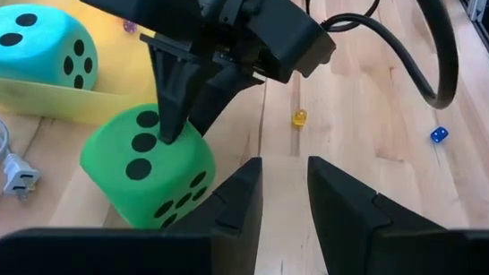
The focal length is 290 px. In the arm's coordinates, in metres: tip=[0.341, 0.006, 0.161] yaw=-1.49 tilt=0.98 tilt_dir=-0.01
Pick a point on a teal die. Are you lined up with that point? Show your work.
Teal die: at (33, 38)
Spot straight below the gripper: (248, 255)
Error right in the picture ≈ -0.200 m
Error up in the picture ≈ 0.155 m
Picture right, in the arm's axes = (cos(yaw), sin(yaw)) = (cos(-1.49), sin(-1.49)) = (0.081, -0.997)
Picture up, in the arm's axes = (-sin(yaw), cos(yaw)) = (0.997, 0.081)
Move = error right * picture right + error up * picture up = -0.200 * (0.081, -0.997) + 0.155 * (0.997, 0.081) = (0.138, 0.212) m
Target = tip + move = (0.341, 0.006) + (0.138, 0.212) = (0.479, 0.218) m
Length of the move = sqrt(0.138^2 + 0.212^2) = 0.253 m
Lined up (within 0.02 m)? 0.253 >= 0.02, so no
